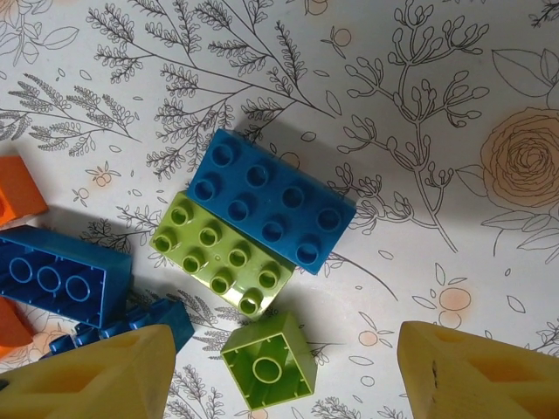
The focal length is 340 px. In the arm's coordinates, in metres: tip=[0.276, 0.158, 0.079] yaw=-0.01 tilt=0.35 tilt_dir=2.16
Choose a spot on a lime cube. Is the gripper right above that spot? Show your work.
Lime cube: at (266, 371)
Spot straight below the gripper: (308, 280)
Offset right in the picture ≈ -0.019 m
Offset up in the picture ≈ -0.044 m
Picture right, in the arm's axes = (cos(yaw), sin(yaw)) = (cos(-0.01), sin(-0.01)) = (1.000, -0.010)
Picture up, in the arm's axes = (-sin(yaw), cos(yaw)) = (0.010, 1.000)
Move = offset right * picture right + offset up * picture up = -0.019 * (1.000, -0.010) + (-0.044) * (0.010, 1.000) = (-0.019, -0.044) m
New position = tip + move = (0.276, 0.158) + (-0.019, -0.044) = (0.257, 0.114) m
Distance to move = sqrt((-0.019)^2 + (-0.044)^2) = 0.048 m
Lined up (within 0.02 m)? 0.048 >= 0.02, so no
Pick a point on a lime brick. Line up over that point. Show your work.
Lime brick: at (219, 253)
Spot straight below the gripper: (308, 280)
Offset right in the picture ≈ -0.041 m
Offset up in the picture ≈ 0.007 m
Picture right, in the arm's axes = (cos(yaw), sin(yaw)) = (cos(-0.01), sin(-0.01)) = (1.000, -0.010)
Picture up, in the arm's axes = (-sin(yaw), cos(yaw)) = (0.010, 1.000)
Move = offset right * picture right + offset up * picture up = -0.041 * (1.000, -0.010) + 0.007 * (0.010, 1.000) = (-0.041, 0.007) m
New position = tip + move = (0.276, 0.158) + (-0.041, 0.007) = (0.235, 0.165) m
Distance to move = sqrt((-0.041)^2 + 0.007^2) = 0.042 m
Already lined up (within 0.02 m)? 0.042 >= 0.02, so no
